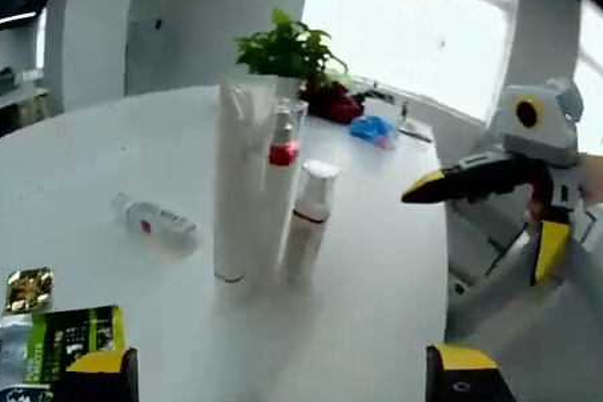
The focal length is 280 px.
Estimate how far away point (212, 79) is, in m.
2.466
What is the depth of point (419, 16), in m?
1.472
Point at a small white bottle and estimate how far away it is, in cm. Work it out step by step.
Pixel: (313, 208)
Opposite edges: (292, 218), (326, 226)
Span in the image = √((326 − 292)² + (226 − 218)²) = 35 px
Physical span ≈ 2.9 cm
Distance = focal length × physical span / span in the image = 280 × 2.9 / 35 = 23.2 cm
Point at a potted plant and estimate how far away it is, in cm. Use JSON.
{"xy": [294, 52], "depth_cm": 81.0}
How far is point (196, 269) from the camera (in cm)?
27.6
